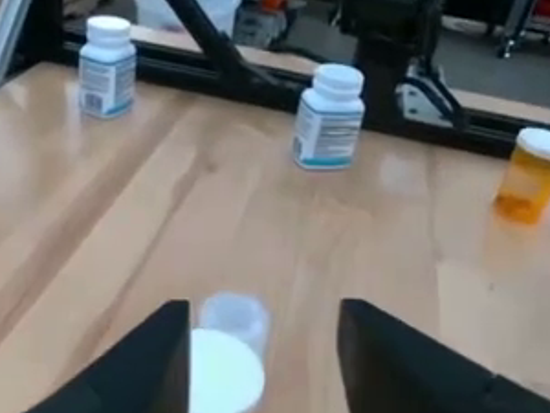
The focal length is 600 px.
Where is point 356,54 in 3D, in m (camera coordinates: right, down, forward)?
(0.078, -0.149, 0.600)

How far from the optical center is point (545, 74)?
3.60 meters

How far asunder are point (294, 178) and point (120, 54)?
18.9cm

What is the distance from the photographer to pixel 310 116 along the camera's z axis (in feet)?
1.63

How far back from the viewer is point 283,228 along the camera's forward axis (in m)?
0.44

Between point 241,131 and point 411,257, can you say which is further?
point 241,131

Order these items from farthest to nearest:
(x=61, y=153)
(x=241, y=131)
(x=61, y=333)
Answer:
(x=241, y=131)
(x=61, y=153)
(x=61, y=333)

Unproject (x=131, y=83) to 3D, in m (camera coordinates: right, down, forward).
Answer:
(-0.137, -0.116, 0.551)

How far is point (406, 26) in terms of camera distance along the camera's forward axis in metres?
0.56

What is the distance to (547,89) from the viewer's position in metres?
3.37

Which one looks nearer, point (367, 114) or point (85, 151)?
point (85, 151)

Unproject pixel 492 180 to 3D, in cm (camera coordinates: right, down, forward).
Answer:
(19.4, -2.3, 56.3)

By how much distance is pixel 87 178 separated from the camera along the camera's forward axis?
448mm

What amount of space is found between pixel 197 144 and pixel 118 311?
8.96 inches

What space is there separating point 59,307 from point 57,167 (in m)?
0.16

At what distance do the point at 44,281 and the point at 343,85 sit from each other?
0.920 feet

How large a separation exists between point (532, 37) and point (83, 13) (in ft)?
9.01

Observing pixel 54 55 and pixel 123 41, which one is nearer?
pixel 123 41

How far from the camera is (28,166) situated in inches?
17.65

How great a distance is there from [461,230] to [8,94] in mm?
427

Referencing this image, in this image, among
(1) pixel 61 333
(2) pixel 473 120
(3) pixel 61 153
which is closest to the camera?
(1) pixel 61 333

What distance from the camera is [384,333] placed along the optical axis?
91mm

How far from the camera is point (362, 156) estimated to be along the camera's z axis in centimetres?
56.1
